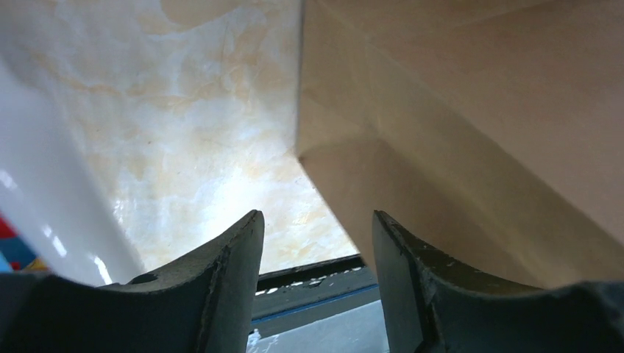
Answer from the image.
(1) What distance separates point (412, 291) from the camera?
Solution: 0.086m
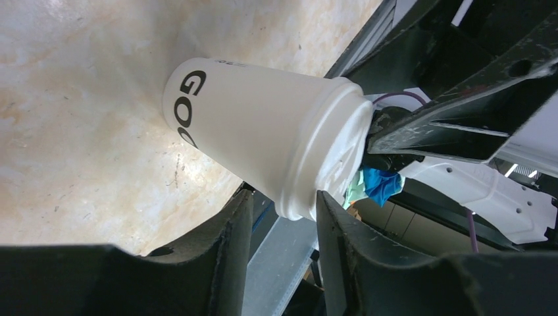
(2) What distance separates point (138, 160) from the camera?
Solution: 0.196m
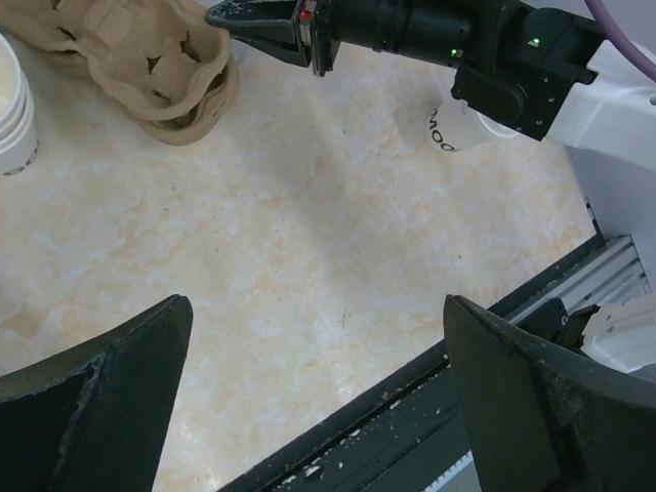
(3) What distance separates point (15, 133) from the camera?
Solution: 0.311m
